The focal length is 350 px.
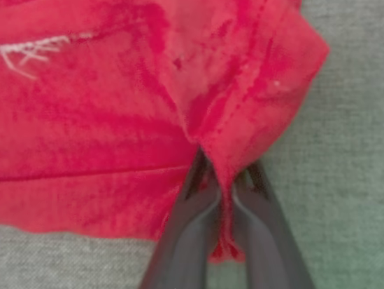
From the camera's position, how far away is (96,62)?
0.097 m

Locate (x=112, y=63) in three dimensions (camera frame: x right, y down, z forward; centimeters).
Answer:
(-2.2, -2.3, 9.6)

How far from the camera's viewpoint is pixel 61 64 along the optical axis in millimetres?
99

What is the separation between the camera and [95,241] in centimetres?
10.1

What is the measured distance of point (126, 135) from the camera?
9.8 centimetres

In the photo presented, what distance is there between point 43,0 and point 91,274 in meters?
0.079

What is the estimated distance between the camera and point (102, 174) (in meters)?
0.100

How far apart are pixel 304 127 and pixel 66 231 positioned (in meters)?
0.073

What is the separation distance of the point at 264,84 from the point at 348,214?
0.043 metres

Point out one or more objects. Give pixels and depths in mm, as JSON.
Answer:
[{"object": "garment", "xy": [21, 89], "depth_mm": 102}]

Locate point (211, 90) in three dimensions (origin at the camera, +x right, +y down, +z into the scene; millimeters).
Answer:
(5, -14, 89)

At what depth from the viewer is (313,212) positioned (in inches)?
3.62

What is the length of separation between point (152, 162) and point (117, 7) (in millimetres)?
43

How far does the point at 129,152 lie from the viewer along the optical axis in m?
0.098

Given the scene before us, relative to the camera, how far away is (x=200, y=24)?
0.088 m
